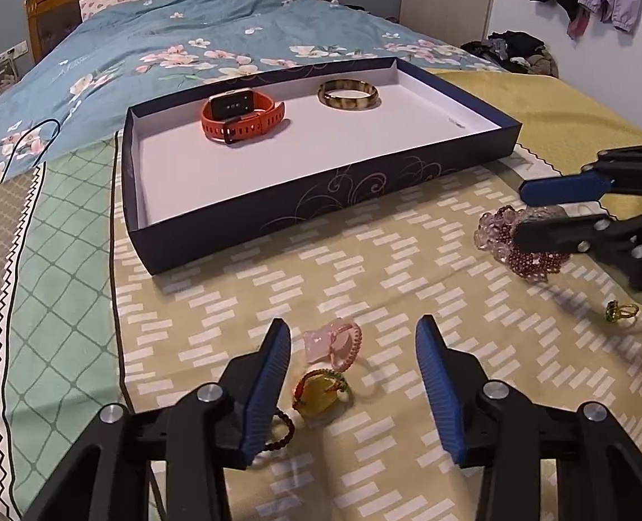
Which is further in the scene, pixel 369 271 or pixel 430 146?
pixel 430 146

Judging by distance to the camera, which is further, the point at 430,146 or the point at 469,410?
the point at 430,146

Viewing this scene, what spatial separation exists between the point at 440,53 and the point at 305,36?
41.5 centimetres

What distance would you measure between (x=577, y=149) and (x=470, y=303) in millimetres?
268

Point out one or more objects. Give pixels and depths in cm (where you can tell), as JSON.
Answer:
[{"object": "yellow-green ring", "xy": [319, 393]}, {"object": "dark box tray", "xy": [327, 196], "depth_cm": 19.6}, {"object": "gold bangle", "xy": [350, 95]}, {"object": "orange watch", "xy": [243, 116]}, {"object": "yellow patterned cloth", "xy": [406, 280], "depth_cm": 17.4}, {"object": "dark bead ring", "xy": [279, 429]}]

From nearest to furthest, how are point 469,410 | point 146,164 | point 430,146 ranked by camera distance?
point 469,410 < point 430,146 < point 146,164

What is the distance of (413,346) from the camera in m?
0.149

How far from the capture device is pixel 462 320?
0.156 metres

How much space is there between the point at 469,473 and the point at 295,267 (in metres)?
0.129

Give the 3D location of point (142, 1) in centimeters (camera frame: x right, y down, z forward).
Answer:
(-101.2, -134.9, 128.3)

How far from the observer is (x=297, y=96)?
32.4 centimetres

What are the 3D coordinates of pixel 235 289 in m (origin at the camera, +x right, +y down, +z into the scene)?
(-0.043, 0.015, 0.169)

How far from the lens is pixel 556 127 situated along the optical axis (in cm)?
31.3

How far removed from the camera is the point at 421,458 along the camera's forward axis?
0.114 m

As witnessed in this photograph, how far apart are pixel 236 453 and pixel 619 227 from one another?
0.536ft

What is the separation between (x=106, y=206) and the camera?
0.213 metres

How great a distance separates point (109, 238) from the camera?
192 mm

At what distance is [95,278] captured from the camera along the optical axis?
17.0cm
